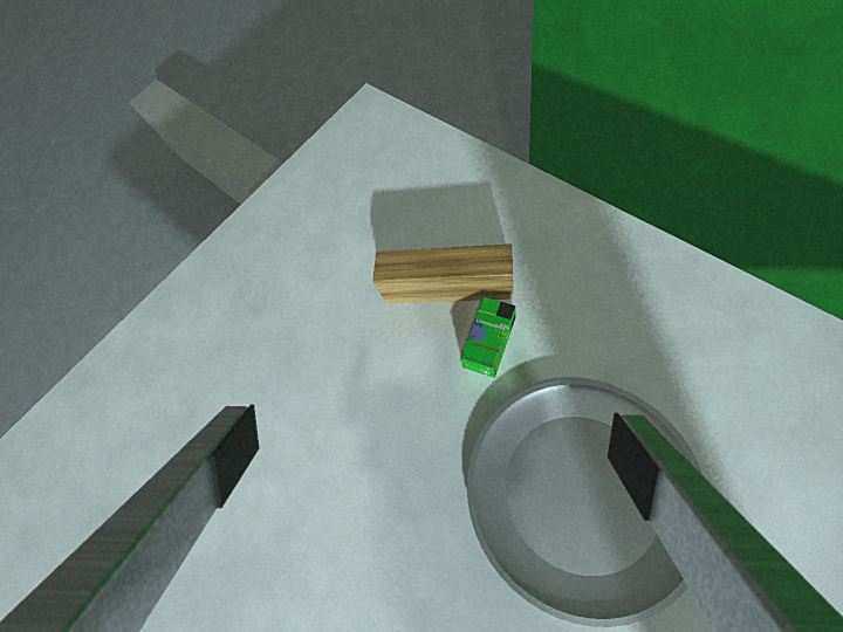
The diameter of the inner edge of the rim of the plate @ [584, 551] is 14.8 cm.
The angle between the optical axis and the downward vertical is 26 degrees.
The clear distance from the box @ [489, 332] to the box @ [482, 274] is 0.8 cm.
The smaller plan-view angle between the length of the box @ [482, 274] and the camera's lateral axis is 3 degrees.
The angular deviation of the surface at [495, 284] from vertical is 0 degrees.
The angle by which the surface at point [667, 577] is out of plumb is 68 degrees.
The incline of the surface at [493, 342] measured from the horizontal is 0 degrees.
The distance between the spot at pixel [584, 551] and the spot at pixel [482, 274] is 20.5 cm.
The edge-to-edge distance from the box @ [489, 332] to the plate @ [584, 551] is 2.2 cm.
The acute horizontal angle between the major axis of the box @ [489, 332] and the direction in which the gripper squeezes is 70 degrees.
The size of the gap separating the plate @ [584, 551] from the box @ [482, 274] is 7.8 cm.
